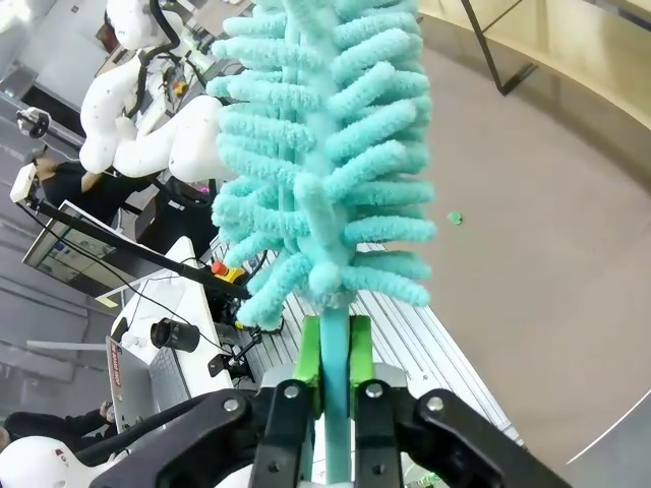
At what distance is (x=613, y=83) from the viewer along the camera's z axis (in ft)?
1.17

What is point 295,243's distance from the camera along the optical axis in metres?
0.11

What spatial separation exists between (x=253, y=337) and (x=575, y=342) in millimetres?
693

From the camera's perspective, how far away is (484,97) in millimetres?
667

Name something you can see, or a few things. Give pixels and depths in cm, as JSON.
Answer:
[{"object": "teal duster", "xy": [326, 154], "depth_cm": 10.2}]

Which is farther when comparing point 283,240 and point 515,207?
point 515,207

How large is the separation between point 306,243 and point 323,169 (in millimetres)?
23

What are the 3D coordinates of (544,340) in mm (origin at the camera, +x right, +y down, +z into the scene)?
(324, 131, 465)

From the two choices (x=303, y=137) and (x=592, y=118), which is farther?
(x=592, y=118)

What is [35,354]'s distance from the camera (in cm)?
247.8

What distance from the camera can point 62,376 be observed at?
8.720 ft

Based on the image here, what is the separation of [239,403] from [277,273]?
0.133 ft

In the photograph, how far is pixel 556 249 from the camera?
0.50m

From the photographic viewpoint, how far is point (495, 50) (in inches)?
27.05

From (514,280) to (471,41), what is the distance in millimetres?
593

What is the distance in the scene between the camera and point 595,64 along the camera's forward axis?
0.38 metres

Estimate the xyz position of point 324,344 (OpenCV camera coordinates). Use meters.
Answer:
(0.000, 0.031, 0.120)
